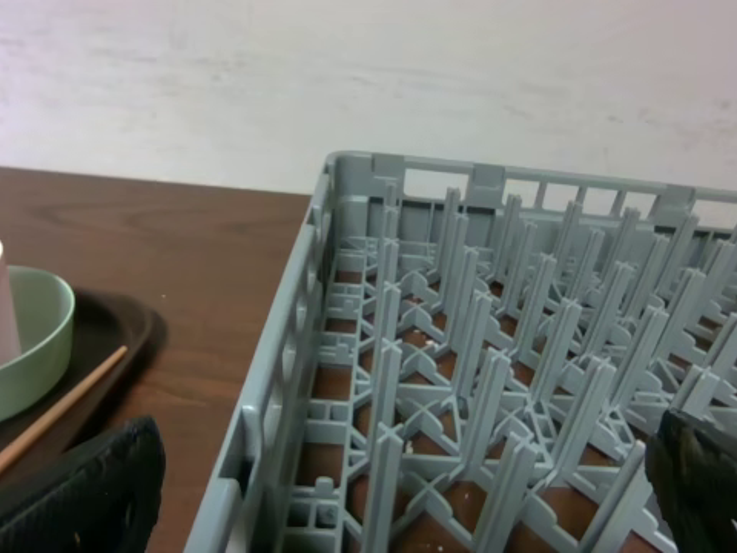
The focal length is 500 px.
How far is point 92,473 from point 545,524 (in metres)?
0.234

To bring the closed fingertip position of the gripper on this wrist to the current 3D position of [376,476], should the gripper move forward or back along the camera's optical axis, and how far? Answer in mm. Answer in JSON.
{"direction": "forward", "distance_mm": 108}

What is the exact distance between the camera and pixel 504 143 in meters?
0.569

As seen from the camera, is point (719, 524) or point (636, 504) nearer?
point (719, 524)

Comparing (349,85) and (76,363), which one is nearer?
(76,363)

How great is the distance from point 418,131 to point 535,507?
42.8 centimetres

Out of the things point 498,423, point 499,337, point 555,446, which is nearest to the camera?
point 555,446

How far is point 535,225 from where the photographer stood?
0.438 metres

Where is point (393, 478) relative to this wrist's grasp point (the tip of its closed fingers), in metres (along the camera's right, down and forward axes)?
(0.005, 0.048, 0.109)

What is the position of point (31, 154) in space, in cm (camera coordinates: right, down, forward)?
(-39.8, -14.5, 60.9)

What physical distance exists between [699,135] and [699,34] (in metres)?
0.111

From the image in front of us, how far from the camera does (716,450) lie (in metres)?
0.074

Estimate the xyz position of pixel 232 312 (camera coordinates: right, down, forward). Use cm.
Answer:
(-10.6, 2.8, 39.9)

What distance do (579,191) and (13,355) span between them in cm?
44.6

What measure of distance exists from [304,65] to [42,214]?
31.0cm

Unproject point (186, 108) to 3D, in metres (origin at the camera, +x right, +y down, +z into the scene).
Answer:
(-0.204, -0.190, 0.572)

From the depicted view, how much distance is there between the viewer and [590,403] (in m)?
0.250

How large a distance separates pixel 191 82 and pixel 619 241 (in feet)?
1.556

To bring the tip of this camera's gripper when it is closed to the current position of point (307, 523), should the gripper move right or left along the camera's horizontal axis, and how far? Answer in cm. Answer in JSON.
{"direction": "left", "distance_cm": 3.4}

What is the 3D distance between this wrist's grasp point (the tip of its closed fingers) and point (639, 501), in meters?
0.178

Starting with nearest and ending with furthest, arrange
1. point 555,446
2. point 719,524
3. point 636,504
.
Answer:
1. point 719,524
2. point 636,504
3. point 555,446

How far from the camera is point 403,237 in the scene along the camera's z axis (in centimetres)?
49.3

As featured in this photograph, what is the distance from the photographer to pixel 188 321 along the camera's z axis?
15.20 inches

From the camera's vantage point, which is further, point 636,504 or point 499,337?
point 499,337

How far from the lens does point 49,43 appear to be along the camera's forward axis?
54.6 centimetres

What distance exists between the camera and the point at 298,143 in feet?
1.919

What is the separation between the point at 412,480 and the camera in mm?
263
